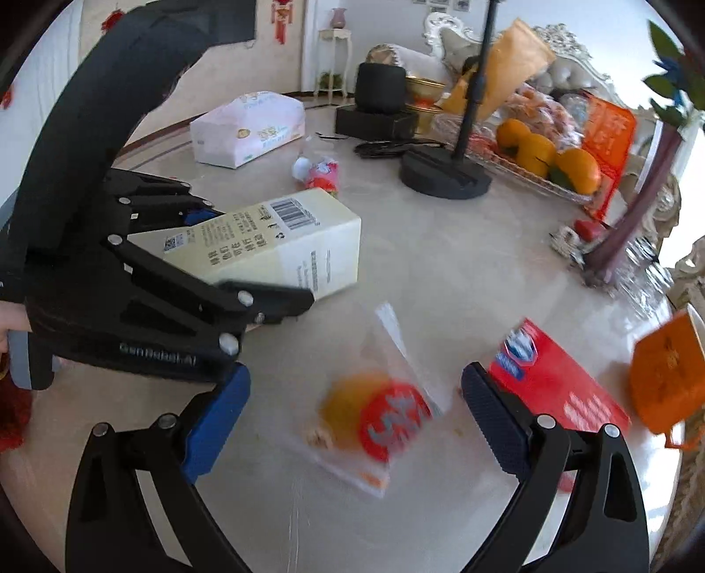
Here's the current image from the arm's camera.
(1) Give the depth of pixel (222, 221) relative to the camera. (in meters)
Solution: In camera coordinates, pixel (222, 221) has a depth of 0.127 m.
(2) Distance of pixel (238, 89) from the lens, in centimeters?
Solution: The distance between the lens and pixel (238, 89) is 216.6 cm.
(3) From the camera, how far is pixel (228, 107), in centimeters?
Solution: Pixel (228, 107) is at a depth of 23.7 cm.
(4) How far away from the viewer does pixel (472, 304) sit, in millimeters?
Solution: From where the picture was taken, pixel (472, 304) is about 170 mm away.
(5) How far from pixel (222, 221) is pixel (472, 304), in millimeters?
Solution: The estimated distance from pixel (222, 221) to pixel (472, 304) is 161 mm.
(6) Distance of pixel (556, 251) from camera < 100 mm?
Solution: No
